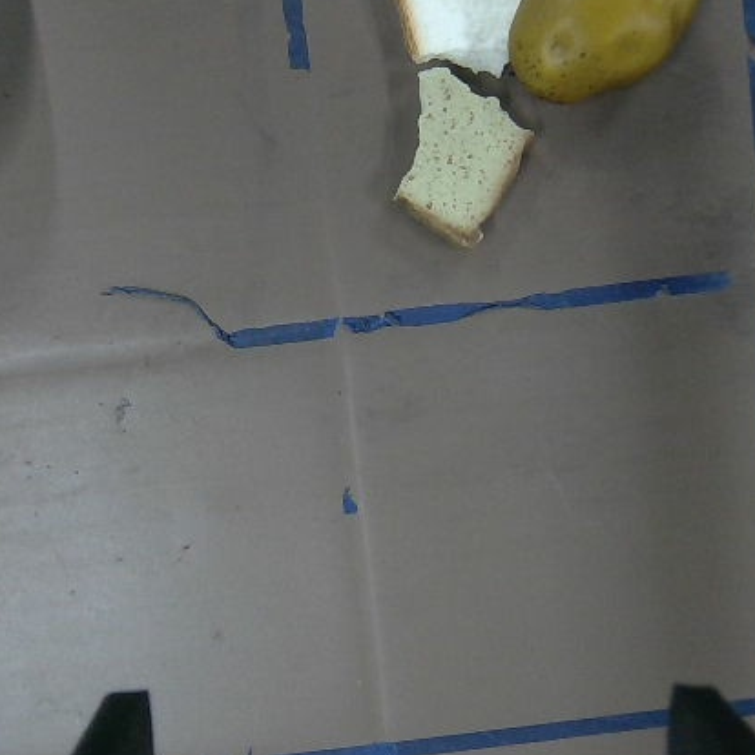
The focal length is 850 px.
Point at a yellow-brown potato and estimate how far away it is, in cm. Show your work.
Pixel: (602, 26)
Opposite edges: (509, 34), (682, 34)
Apparent size = 682 - 509 = 173 px
Real size ≈ 8.0 cm
Distance = focal length * real size / apparent size = 850 * 8.0 / 173 = 39.3 cm
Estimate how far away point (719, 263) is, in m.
0.451
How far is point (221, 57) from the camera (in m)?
0.437
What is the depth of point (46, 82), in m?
0.438
